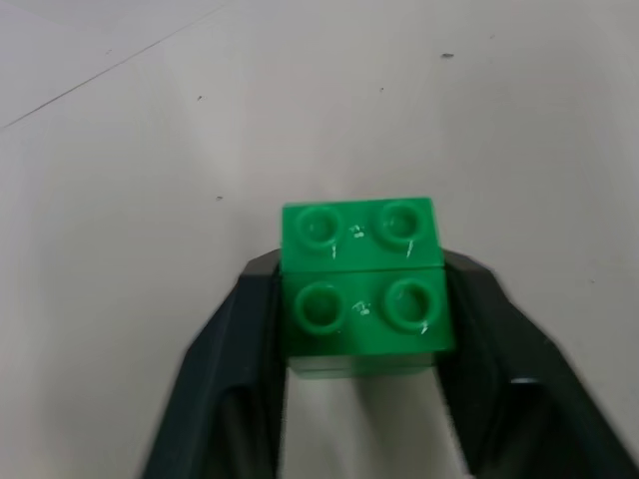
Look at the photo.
Prompt: Looking at the picture, what's the actual width of the green cube at 377,235?
Response: Maybe 1.5 centimetres.

Prompt: Guess the length of the green cube at 377,235.
Response: About 3.2 centimetres, I think.

